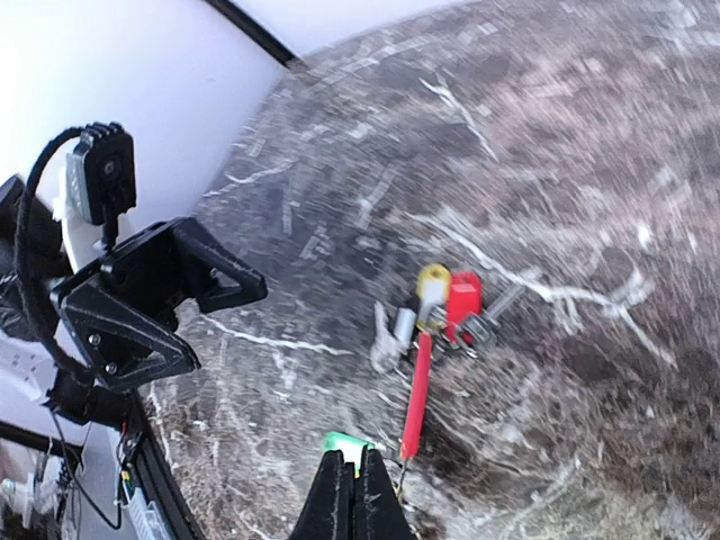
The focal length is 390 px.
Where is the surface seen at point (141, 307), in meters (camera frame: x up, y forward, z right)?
(-0.023, 0.218, -0.131)

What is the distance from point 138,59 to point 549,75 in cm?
71.4

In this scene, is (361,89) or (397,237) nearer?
(397,237)

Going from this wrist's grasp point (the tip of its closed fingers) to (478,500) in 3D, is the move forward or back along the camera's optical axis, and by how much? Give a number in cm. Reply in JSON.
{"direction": "forward", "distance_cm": 8.5}

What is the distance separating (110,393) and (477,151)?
59.9 centimetres

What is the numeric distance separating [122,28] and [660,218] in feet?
2.812

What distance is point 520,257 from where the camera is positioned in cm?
22.9

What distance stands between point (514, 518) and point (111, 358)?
23.3 cm

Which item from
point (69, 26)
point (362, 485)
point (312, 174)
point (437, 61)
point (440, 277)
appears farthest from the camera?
point (69, 26)

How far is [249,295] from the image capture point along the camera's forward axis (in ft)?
0.712

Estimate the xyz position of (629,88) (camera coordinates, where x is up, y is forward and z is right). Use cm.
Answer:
(13.6, 21.3, 20.9)

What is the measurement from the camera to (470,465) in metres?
0.191

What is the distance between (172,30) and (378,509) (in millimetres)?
856

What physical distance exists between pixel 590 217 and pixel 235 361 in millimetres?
349

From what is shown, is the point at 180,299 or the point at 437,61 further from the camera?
the point at 437,61

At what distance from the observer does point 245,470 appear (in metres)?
0.306

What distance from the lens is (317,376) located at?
0.301 m

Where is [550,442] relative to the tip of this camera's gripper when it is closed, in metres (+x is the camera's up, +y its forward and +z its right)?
(-0.038, 0.075, 0.105)

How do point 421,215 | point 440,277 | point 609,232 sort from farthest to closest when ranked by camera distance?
1. point 421,215
2. point 440,277
3. point 609,232

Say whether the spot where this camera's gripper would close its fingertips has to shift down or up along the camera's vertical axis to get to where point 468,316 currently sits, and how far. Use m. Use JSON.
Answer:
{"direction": "up", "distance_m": 0.023}

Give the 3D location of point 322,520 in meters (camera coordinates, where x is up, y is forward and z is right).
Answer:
(-0.046, 0.062, -0.005)

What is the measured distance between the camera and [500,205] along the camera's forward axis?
0.256m

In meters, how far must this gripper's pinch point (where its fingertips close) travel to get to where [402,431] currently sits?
0.150

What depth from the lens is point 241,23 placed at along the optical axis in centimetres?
69.0

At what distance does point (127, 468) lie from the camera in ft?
1.531

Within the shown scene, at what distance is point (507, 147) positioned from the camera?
0.271 metres

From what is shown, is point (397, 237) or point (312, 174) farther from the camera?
point (312, 174)
